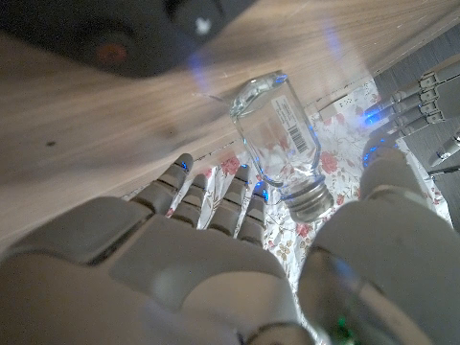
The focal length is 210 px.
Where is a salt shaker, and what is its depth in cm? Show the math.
Pixel: (278, 134)
Endpoints: (255, 165), (315, 135)
Apparent size = √((315 − 255)² + (165 − 135)²) = 67 px
Real size ≈ 4.6 cm
Distance from the camera = focal length × real size ÷ apparent size = 210 × 4.6 ÷ 67 = 14.4 cm
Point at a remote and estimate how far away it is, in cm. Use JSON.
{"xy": [151, 28], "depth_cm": 6.1}
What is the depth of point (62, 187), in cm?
13.5
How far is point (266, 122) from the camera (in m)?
0.148
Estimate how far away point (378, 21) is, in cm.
17.3
